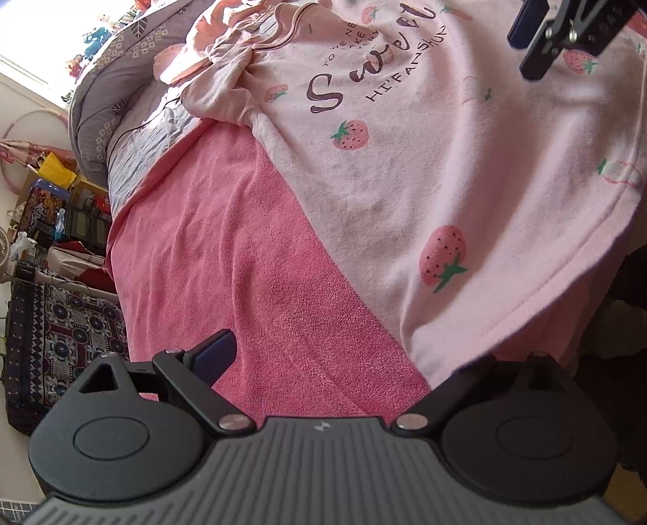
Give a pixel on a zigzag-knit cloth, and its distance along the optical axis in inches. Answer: not visible
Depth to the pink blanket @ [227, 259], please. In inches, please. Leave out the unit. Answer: 9.4
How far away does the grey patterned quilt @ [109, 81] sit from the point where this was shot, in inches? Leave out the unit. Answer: 24.7
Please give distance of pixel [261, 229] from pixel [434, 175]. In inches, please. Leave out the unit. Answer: 5.3
